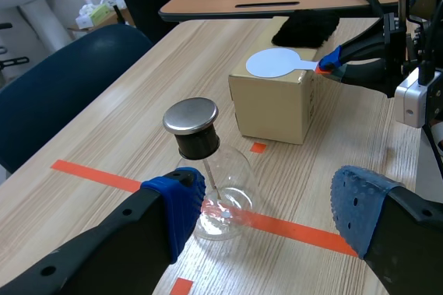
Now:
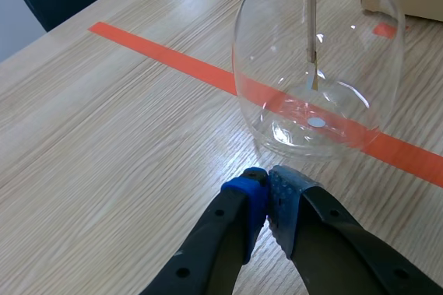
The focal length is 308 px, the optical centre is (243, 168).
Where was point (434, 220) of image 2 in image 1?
[288, 256]
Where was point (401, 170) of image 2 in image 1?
[271, 233]
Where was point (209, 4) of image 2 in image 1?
[142, 138]
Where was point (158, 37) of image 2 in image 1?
[111, 169]
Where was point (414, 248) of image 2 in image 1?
[281, 272]
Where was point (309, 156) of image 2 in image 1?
[225, 236]
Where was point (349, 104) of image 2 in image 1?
[241, 199]
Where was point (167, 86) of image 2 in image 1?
hidden
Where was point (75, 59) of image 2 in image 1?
[48, 194]
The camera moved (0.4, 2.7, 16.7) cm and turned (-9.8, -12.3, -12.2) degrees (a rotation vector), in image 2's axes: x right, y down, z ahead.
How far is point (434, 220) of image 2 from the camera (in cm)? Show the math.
Same point in image 1: (288, 256)
Lens distortion: small
With the camera's turn undone = (288, 256) rotated by (9.8, 12.3, 12.2) degrees = (341, 219)
Shift in x = 341 − 434 = -93 px
Pixels from centre = 341 − 243 = 98 px
Depth = (focal length × move right − pixels from centre × move ahead) ÷ shift = (308 × 0.4 − 98 × 16.7) ÷ (-93) = (123.2 − 1636.6) ÷ (-93) = -1513.4 ÷ (-93) = 16.3 cm
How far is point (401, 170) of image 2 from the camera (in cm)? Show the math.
Same point in image 1: (271, 233)
Lens distortion: small
With the camera's turn undone = (271, 233) rotated by (9.8, 12.3, 12.2) degrees = (329, 193)
Shift in x = 329 − 401 = -72 px
Pixels from centre = 329 − 243 = 86 px
Depth = (focal length × move right − pixels from centre × move ahead) ÷ shift = (308 × 0.4 − 86 × 16.7) ÷ (-72) = (123.2 − 1436.2) ÷ (-72) = -1313 ÷ (-72) = 18.2 cm
